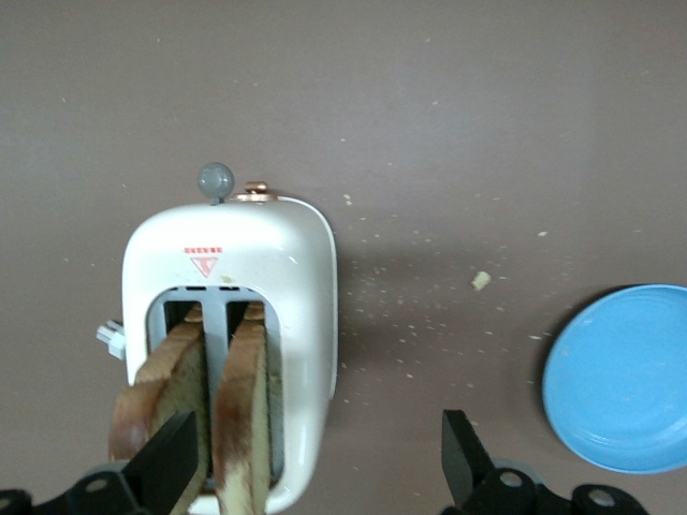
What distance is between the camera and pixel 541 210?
1.324 feet

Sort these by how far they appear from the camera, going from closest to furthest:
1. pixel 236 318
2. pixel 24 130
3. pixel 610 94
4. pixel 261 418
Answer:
pixel 261 418
pixel 236 318
pixel 610 94
pixel 24 130

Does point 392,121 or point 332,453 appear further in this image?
point 332,453

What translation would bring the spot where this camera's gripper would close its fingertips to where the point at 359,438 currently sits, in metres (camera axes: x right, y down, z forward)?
(0.023, 0.130, 0.288)

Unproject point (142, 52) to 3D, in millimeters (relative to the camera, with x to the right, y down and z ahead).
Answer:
(-195, -200, 392)

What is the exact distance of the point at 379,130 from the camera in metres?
0.397

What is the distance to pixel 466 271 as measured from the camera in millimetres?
416

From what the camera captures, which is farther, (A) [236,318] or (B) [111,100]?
(B) [111,100]

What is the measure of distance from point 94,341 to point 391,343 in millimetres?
317

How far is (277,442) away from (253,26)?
0.360m

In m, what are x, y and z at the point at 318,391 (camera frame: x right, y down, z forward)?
(-0.020, 0.090, 0.289)

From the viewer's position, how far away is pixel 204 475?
28.3 cm

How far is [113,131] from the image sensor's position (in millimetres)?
405

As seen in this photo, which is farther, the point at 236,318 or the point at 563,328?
the point at 563,328

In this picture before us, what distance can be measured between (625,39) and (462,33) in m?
0.147

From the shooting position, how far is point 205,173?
26.9 centimetres

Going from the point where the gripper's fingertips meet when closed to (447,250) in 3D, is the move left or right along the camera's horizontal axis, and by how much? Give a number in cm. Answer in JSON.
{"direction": "right", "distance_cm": 11.0}

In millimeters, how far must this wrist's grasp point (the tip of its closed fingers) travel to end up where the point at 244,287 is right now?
123

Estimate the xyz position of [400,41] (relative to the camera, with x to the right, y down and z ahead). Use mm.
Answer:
(50, -204, 382)

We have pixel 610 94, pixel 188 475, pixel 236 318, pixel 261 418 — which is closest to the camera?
pixel 188 475

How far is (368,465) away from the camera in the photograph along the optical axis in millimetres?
457

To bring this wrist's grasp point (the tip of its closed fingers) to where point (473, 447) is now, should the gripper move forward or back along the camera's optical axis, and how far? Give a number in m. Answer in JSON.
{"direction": "back", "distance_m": 0.044}

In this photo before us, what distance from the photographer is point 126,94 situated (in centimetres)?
39.9

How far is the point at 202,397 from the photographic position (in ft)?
0.902

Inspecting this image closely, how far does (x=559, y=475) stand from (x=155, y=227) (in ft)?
1.561

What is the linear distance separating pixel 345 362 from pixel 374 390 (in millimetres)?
44

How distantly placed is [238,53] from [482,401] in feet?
1.400
